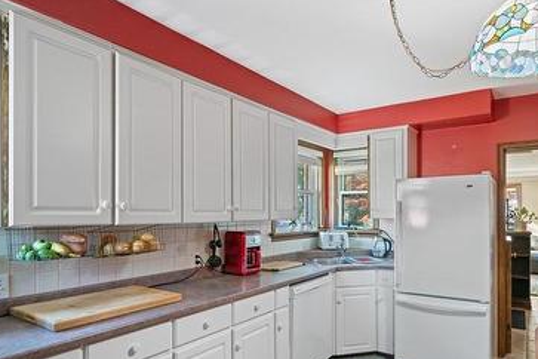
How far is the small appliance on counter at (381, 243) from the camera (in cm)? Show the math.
Opposite edges: (381, 229), (381, 258)
True span: about 30.0 cm
Apparent span = 258 - 229 = 29 px
Focal length: about 330 px
Distance = focal length * true span / apparent span = 330 * 30.0 / 29 = 341.4 cm
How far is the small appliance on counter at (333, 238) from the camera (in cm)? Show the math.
Opposite edges: (318, 240), (349, 240)
True span: about 32.2 cm
Apparent span = 349 - 318 = 31 px
Distance = focal length * true span / apparent span = 330 * 32.2 / 31 = 342.8 cm
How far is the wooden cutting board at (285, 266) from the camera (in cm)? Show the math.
Opposite edges: (261, 266), (303, 265)
True span: about 35.2 cm
Apparent span = sqrt((303 - 261)^2 + (266 - 265)^2) = 42 px
Distance = focal length * true span / apparent span = 330 * 35.2 / 42 = 276.6 cm
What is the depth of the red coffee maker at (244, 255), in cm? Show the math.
Opposite edges: (242, 230), (242, 275)
True span: about 33.6 cm
Apparent span = 275 - 230 = 45 px
Distance = focal length * true span / apparent span = 330 * 33.6 / 45 = 246.4 cm
